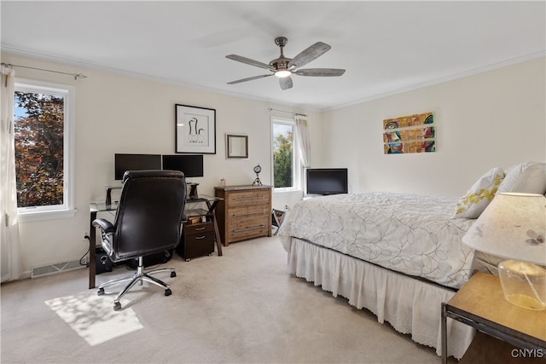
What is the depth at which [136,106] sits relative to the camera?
3.47 metres

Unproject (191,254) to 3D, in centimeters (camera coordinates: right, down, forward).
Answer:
(-107, 95, 330)

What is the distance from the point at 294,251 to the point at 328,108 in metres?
3.80

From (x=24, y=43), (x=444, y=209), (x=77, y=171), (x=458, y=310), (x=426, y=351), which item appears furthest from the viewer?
(x=77, y=171)

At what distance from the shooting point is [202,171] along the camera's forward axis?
3920 mm

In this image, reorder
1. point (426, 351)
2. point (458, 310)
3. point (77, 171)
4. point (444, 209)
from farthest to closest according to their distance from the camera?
point (77, 171) → point (444, 209) → point (426, 351) → point (458, 310)

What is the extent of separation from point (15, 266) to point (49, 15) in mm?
2507

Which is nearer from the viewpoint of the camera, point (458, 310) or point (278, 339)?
point (458, 310)

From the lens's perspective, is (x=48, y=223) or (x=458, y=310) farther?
(x=48, y=223)

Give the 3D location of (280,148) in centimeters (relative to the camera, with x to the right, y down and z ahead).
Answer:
(15, -69, 520)

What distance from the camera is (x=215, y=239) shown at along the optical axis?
12.2 feet

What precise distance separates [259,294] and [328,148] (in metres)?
3.96

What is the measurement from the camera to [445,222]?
5.44 ft

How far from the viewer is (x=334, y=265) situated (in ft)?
7.59

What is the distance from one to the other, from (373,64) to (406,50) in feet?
1.43

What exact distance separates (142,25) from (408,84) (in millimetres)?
3790

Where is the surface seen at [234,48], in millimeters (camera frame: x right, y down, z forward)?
(-422, -1454, 2734)

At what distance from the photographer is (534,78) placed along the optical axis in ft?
9.78

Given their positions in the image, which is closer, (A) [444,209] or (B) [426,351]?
(B) [426,351]

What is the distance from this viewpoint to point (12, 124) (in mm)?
2646

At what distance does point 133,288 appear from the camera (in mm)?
2496

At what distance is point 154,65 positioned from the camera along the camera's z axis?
10.4ft

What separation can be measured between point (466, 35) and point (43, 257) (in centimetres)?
516
